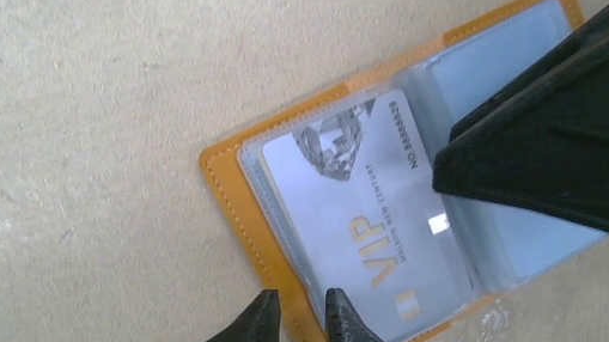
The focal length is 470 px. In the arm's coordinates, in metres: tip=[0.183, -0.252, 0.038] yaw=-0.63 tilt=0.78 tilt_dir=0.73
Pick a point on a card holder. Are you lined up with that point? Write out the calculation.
Card holder: pixel (328, 200)
Where the gripper would land if it went straight down: (291, 284)
Gap right in the image: about 0.012 m
Gap up in the image: about 0.031 m
Image right, in the arm's axes = (cos(yaw), sin(yaw)) = (cos(-0.63), sin(-0.63)) = (0.808, -0.589)
Image up, in the arm's axes = (-sin(yaw), cos(yaw)) = (0.589, 0.808)
Move = gap right * image right + gap up * image up = 0.012 * (0.808, -0.589) + 0.031 * (0.589, 0.808) = (0.028, 0.018) m
Target = tip + move = (0.183, -0.252) + (0.028, 0.018) = (0.211, -0.234) m
Distance to move = sqrt(0.028^2 + 0.018^2) = 0.033 m
Lined up (within 0.02 m)? 0.033 >= 0.02, so no
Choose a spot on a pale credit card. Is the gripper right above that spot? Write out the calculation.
Pale credit card: pixel (349, 172)
Where the gripper would land if it went straight down: (291, 284)
Gap right in the image: about 0.019 m
Gap up in the image: about 0.041 m
Image right, in the arm's axes = (cos(yaw), sin(yaw)) = (cos(-0.63), sin(-0.63)) = (0.808, -0.589)
Image up, in the arm's axes = (-sin(yaw), cos(yaw)) = (0.589, 0.808)
Move = gap right * image right + gap up * image up = 0.019 * (0.808, -0.589) + 0.041 * (0.589, 0.808) = (0.040, 0.022) m
Target = tip + move = (0.183, -0.252) + (0.040, 0.022) = (0.223, -0.230) m
Distance to move = sqrt(0.040^2 + 0.022^2) = 0.046 m
Lined up (within 0.02 m)? 0.046 >= 0.02, so no
